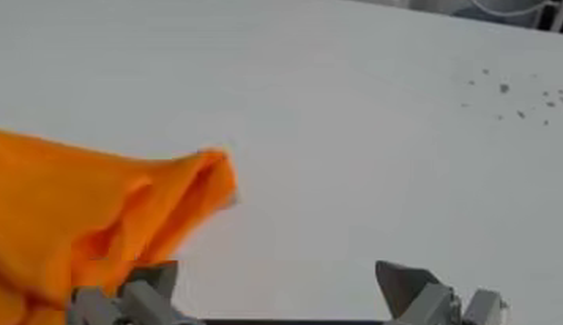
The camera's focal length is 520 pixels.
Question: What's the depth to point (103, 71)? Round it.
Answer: 0.46 m.

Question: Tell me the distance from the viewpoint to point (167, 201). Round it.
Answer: 0.32 m.

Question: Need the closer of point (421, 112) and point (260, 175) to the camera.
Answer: Point (260, 175).

